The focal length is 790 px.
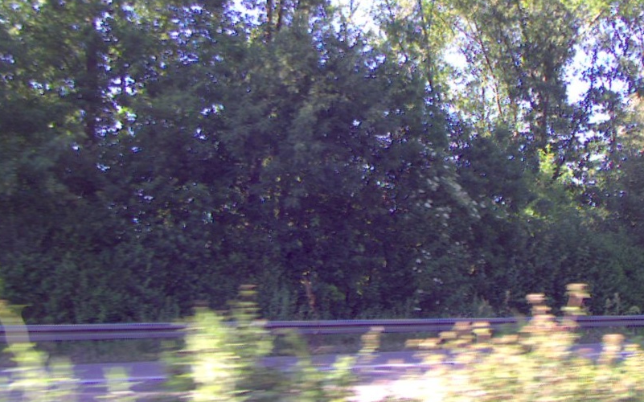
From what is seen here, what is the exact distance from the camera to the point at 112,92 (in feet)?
74.2

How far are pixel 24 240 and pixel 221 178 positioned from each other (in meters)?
5.36

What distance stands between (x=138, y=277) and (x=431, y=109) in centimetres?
1375

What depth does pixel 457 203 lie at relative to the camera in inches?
980

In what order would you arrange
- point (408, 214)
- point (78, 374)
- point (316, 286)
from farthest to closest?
1. point (408, 214)
2. point (316, 286)
3. point (78, 374)

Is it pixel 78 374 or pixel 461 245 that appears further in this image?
pixel 461 245

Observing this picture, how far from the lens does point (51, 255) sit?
1839cm

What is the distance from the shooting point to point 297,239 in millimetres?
21822

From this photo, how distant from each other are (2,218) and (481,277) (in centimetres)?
1430

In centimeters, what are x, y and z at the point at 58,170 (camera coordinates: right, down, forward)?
(-697, -75, 2086)

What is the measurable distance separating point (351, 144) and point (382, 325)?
4.90m

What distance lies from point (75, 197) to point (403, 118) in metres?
11.6

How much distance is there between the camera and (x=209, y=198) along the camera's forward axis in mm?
20513

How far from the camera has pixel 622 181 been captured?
31857 millimetres

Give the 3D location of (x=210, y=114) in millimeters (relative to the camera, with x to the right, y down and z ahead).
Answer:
(-3090, -2271, 21951)

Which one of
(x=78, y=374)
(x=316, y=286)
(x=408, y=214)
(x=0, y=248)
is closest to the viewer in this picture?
(x=78, y=374)

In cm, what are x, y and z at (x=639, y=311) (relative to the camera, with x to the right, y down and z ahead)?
(1023, 346, 2565)

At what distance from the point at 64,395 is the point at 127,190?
33.6 feet

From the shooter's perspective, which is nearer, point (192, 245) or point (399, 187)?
point (192, 245)

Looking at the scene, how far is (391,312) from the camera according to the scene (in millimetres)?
20379

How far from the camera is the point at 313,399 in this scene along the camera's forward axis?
427 cm

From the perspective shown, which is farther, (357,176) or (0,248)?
(357,176)

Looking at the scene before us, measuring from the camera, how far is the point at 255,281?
68.8ft
